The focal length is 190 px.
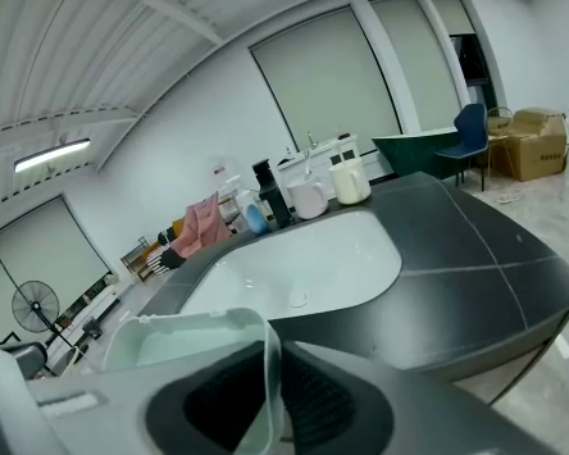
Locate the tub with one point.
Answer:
(178, 335)

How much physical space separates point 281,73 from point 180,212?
9.638ft

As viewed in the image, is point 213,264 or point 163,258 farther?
point 163,258

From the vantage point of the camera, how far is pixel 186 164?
121.44 inches

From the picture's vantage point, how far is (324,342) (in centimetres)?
18.1

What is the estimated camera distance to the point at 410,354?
13.2cm

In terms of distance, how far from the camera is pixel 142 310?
42.5 centimetres

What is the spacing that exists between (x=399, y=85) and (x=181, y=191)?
3.846m

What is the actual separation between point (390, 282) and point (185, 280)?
0.503 m

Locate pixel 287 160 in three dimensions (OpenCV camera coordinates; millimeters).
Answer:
(47, -910, 2595)

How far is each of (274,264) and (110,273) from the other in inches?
186.78

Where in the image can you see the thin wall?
[272, 390]

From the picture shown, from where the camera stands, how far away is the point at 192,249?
212.8 cm

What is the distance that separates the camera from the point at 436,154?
1.735 m

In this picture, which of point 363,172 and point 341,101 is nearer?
point 363,172

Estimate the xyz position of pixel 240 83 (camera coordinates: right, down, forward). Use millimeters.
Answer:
(-625, -2129, 2508)

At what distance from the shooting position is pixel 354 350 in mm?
161

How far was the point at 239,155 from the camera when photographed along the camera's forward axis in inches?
115.13

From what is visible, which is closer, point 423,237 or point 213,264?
point 423,237
